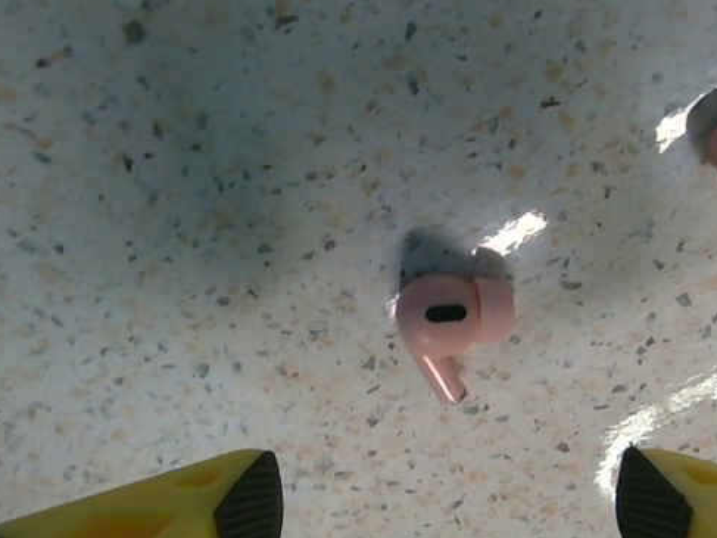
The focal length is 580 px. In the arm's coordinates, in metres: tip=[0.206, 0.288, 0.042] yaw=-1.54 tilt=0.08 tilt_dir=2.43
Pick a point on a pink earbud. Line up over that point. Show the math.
Pink earbud: pixel (454, 314)
Going straight down, the gripper lands at: (456, 379)
Gap right in the image ≈ 0.000 m
Gap up in the image ≈ 0.019 m
Image right, in the arm's axes = (cos(yaw), sin(yaw)) = (cos(-1.54), sin(-1.54)) = (0.031, -1.000)
Image up, in the arm's axes = (-sin(yaw), cos(yaw)) = (1.000, 0.031)
Move = gap right × image right + gap up × image up = 0.000 × (0.031, -1.000) + 0.019 × (1.000, 0.031) = (0.019, 0.001) m
Target = tip + move = (0.206, 0.288) + (0.019, 0.001) = (0.225, 0.289) m
Distance to move = √(0.019² + 0.001²) = 0.019 m
Lined up before moving (within 0.02 m)? 0.019 < 0.02, so yes
